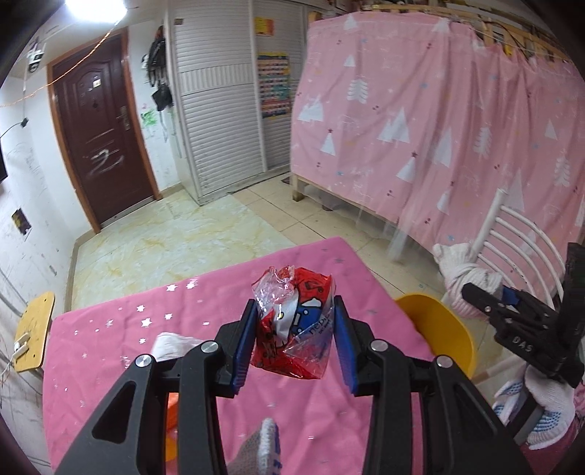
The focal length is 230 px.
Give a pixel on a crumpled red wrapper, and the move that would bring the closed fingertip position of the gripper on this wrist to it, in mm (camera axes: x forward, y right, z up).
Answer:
(293,325), offset (-31, 0, -1)

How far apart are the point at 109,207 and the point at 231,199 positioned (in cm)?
143.2

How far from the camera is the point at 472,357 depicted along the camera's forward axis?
27.9cm

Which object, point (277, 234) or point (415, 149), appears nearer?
point (415, 149)

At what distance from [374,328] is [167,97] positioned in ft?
6.237

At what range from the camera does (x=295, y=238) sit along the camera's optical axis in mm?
1539

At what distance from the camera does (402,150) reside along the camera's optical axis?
3.382 ft

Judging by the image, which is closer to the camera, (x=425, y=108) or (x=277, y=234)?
(x=425, y=108)

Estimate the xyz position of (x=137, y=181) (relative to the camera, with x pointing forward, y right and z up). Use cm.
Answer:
(188.3, -166.0, 71.5)

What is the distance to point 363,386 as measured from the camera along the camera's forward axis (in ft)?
0.204

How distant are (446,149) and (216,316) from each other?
3.896ft

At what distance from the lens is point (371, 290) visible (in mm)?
284

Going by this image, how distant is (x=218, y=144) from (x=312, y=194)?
0.937m

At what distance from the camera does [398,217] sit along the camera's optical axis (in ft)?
3.837

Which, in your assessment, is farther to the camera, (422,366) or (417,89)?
(417,89)

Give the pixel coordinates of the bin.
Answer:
[439,333]

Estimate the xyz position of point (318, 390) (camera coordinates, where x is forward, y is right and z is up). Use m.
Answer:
(0.192, 0.025, -0.142)

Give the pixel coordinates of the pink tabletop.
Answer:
(110,351)

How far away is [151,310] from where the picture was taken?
0.263 metres

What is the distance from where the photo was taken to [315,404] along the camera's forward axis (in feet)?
0.593
